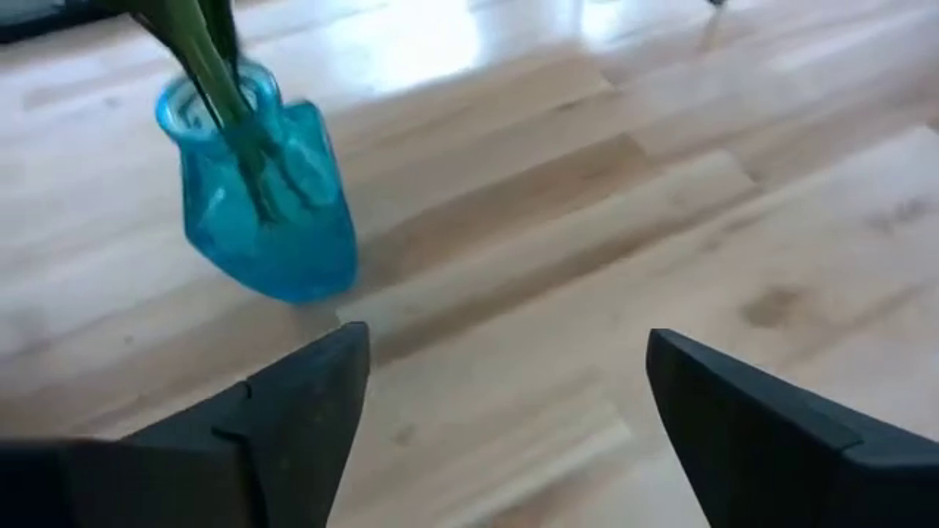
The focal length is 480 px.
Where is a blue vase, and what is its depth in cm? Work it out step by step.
Location: (266, 210)
Endpoints: (184, 204), (337, 166)
Apparent span = √((337 − 184)² + (204 − 166)²) = 158 px
Physical span ≈ 6.2 cm
Distance = focal length × physical span ÷ apparent span = 480 × 6.2 ÷ 158 = 18.8 cm
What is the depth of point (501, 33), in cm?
39.3
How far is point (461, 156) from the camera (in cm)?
32.7
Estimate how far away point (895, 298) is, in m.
0.27
